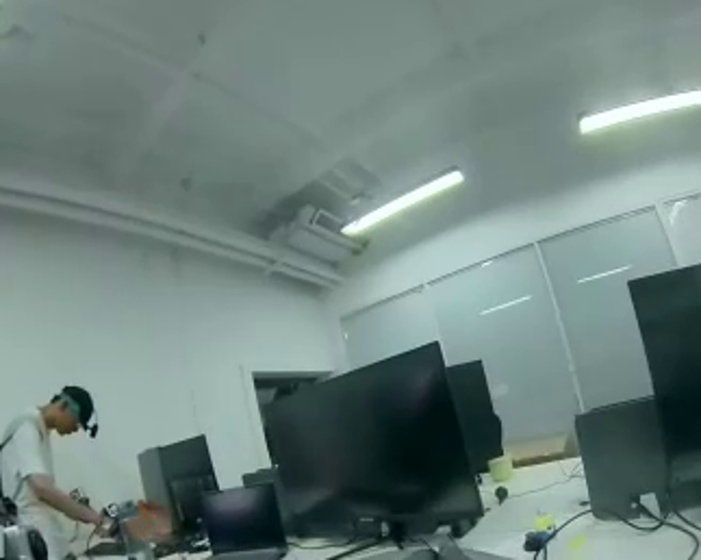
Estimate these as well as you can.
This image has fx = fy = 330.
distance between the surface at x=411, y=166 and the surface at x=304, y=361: 2.58 meters
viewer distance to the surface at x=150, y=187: 3.32 meters
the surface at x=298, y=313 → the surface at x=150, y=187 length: 2.13 meters
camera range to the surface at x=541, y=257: 3.06 meters
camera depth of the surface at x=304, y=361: 3.95 meters
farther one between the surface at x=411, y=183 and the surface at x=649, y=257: the surface at x=411, y=183
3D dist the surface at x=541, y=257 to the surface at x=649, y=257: 1.07 meters
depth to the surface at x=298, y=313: 4.23 meters
